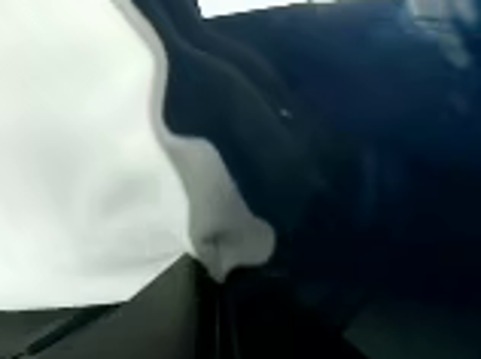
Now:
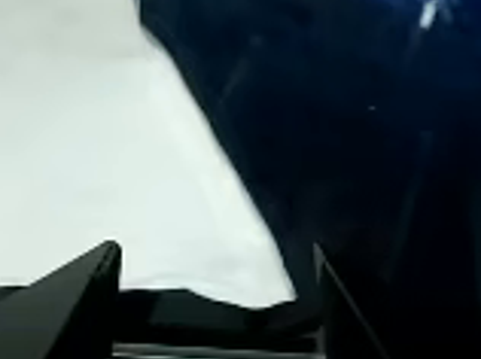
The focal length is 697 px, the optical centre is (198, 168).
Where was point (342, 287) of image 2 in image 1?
on the gripper
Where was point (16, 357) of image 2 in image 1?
on the gripper
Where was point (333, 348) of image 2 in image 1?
on the gripper
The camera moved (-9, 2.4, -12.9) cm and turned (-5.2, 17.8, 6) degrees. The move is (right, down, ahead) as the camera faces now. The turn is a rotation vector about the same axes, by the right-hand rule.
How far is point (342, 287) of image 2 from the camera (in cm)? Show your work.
Same point in image 1: it moves with the camera, so can't triangulate
Depth ≈ 16.5 cm
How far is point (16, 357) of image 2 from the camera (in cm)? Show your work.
Same point in image 1: it moves with the camera, so can't triangulate
Depth ≈ 13.3 cm
